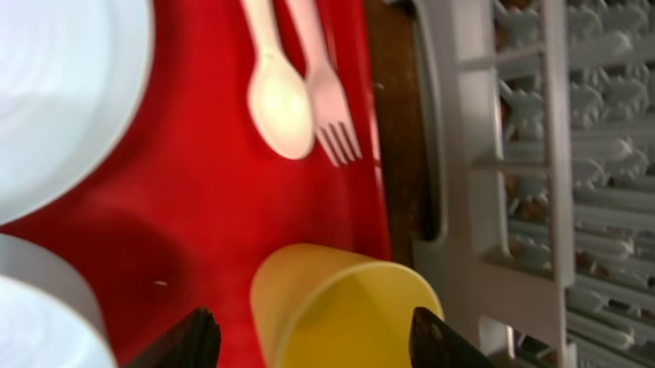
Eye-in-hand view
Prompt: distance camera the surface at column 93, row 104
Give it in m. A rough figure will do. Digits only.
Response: 0.17

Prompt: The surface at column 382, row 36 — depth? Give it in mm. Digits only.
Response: 233

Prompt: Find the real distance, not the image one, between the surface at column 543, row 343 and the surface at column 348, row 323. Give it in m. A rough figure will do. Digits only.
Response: 0.10

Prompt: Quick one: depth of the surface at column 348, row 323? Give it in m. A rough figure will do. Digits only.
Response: 0.20

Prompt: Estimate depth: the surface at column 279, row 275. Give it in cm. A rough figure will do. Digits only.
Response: 18

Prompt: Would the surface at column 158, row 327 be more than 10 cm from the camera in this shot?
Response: Yes.

